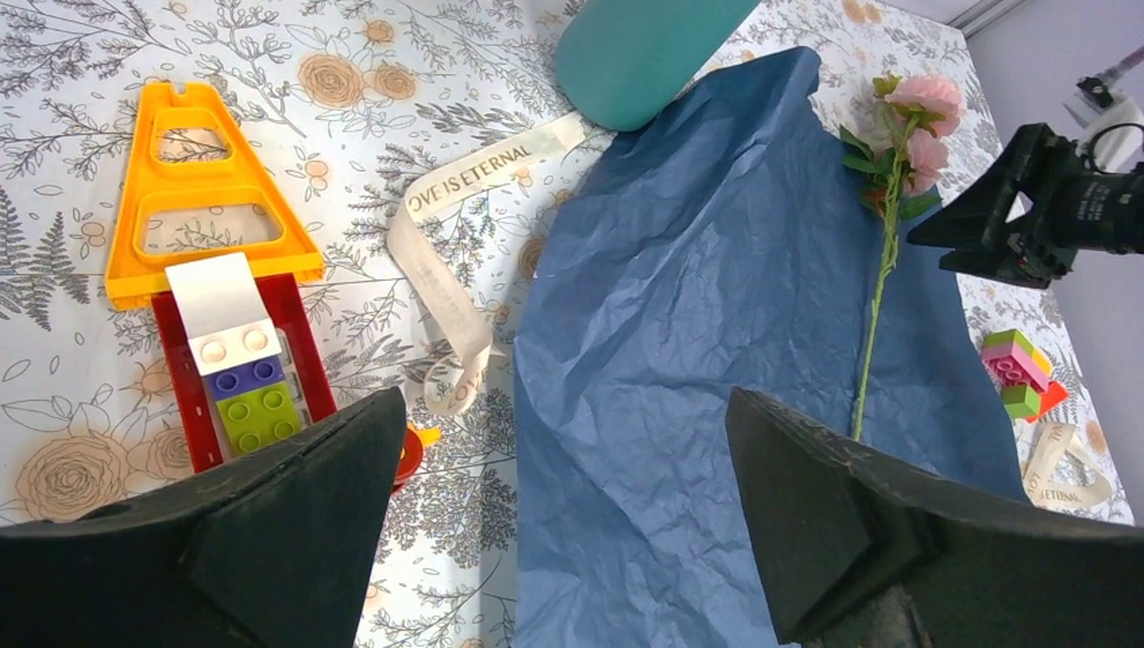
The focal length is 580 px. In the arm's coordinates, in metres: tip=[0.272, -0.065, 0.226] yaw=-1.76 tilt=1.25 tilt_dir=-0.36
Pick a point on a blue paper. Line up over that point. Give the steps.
Blue paper: pixel (708, 269)
Where the gripper would land: (405, 473)
Gap right in the image ~ 0.209 m
Gap up in the image ~ 0.161 m
Image right, in the arm's axes = (cos(yaw), sin(yaw)) = (cos(-1.76), sin(-1.76)) = (-0.188, -0.982)
Image up, in the arm's axes = (-sin(yaw), cos(yaw)) = (0.982, -0.188)
Move = gap right * image right + gap up * image up = 0.209 * (-0.188, -0.982) + 0.161 * (0.982, -0.188) = (0.119, -0.236) m
Target = tip + move = (0.272, -0.065) + (0.119, -0.236) = (0.391, -0.301) m
Distance to move = sqrt(0.119**2 + (-0.236)**2) = 0.264 m
Lined up before moving (within 0.02 m)? 0.264 >= 0.02, so no
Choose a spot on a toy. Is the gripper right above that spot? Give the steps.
Toy: pixel (165, 185)
Where the gripper would land: (405, 473)
Gap right in the image ~ -0.140 m
Gap up in the image ~ 0.136 m
Image right, in the arm's axes = (cos(yaw), sin(yaw)) = (cos(-1.76), sin(-1.76)) = (-0.188, -0.982)
Image up, in the arm's axes = (-sin(yaw), cos(yaw)) = (0.982, -0.188)
Move = gap right * image right + gap up * image up = -0.140 * (-0.188, -0.982) + 0.136 * (0.982, -0.188) = (0.160, 0.112) m
Target = tip + move = (0.272, -0.065) + (0.160, 0.112) = (0.432, 0.047) m
Distance to move = sqrt(0.160**2 + 0.112**2) = 0.195 m
Lined up (within 0.02 m)? 0.195 >= 0.02, so no
